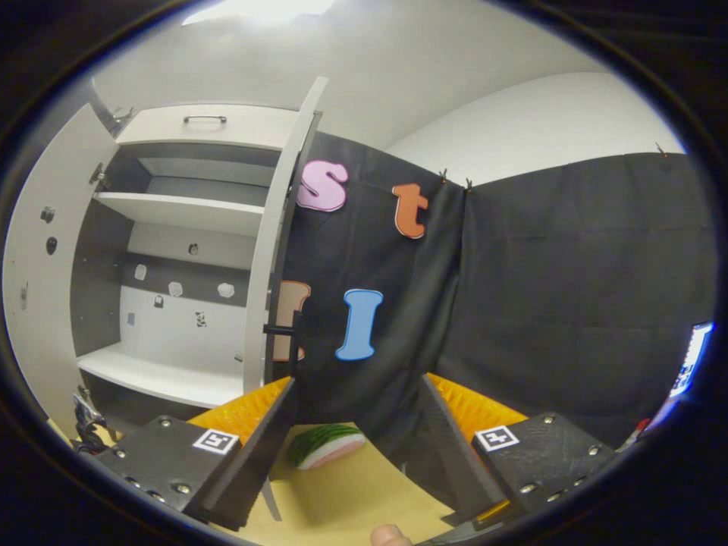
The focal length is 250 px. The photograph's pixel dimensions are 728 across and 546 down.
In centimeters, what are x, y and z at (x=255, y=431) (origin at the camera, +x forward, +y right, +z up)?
(7.6, -4.6, -7.7)

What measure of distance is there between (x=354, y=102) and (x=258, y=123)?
5.335ft

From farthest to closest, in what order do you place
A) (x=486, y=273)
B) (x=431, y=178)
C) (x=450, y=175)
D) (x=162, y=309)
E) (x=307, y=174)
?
(x=450, y=175) > (x=431, y=178) > (x=486, y=273) > (x=307, y=174) > (x=162, y=309)

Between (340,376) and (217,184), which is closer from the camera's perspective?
(217,184)

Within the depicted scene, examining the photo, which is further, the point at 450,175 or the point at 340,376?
the point at 450,175

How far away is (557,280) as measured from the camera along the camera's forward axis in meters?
0.648

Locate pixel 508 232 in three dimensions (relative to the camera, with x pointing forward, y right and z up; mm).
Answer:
(871, 597, 193)

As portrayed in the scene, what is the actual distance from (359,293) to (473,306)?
0.483m

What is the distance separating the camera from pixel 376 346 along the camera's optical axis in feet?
3.014

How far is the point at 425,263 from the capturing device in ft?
3.275

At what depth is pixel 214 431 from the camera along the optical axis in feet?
0.206

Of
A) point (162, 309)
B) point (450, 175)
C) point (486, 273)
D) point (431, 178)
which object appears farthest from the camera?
point (450, 175)

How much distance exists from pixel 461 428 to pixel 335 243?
0.814 m

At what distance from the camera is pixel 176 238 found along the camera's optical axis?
580 mm

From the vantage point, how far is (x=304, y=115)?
20.8cm

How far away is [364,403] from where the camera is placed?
2.921 feet

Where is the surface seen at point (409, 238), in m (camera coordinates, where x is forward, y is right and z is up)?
(0.973, 0.188, 0.160)

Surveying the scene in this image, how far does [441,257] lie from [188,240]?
38.08 inches

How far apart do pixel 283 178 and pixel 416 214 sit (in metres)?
0.866

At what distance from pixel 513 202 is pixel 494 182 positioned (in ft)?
0.611

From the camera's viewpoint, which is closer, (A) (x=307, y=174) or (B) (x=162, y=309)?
(B) (x=162, y=309)

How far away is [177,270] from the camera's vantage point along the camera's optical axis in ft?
1.920

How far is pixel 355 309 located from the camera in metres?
0.879
